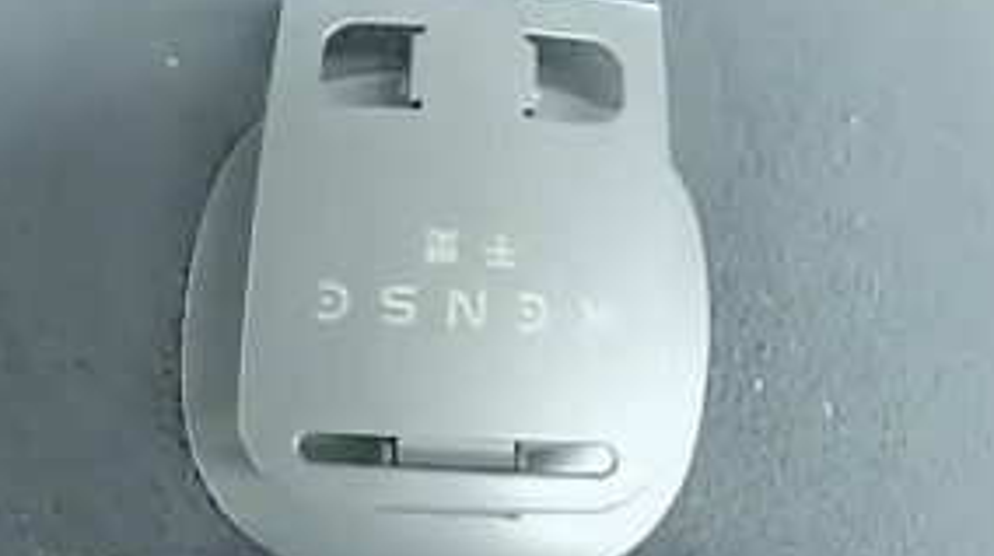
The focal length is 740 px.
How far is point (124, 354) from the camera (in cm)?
11.3
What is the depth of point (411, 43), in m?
0.10
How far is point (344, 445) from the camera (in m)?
0.10
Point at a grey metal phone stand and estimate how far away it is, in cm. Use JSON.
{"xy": [449, 295], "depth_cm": 9.7}
